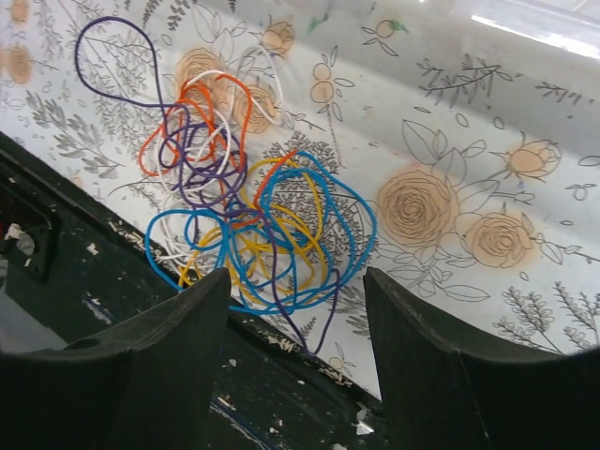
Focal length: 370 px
(1) Which is the far one, the point at (63, 16) or the point at (566, 416)?
Solution: point at (63, 16)
(2) Find the distance between the point at (193, 118) and the camera. I need it in mm. Digits only.
Solution: 229
(3) Say how far the point at (507, 173) is from the point at (402, 161). I need it in mm. Digits only.
Solution: 48
(4) Report the depth value at the point at (402, 161). I need it in mm. Digits only.
Solution: 184
(5) Taking 300 mm as the threshold, is the point at (507, 173) beyond it from the camera? (yes/no)
Solution: no
